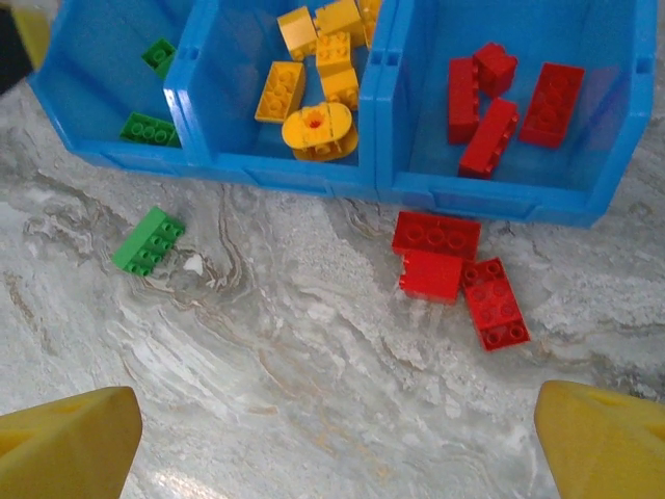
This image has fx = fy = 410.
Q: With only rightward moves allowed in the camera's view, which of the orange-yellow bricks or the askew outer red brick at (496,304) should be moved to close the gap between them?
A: the orange-yellow bricks
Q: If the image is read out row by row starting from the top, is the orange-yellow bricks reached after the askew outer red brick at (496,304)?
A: no
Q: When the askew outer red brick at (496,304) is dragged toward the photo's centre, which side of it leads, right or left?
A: left
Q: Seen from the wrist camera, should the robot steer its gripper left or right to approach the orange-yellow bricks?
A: left
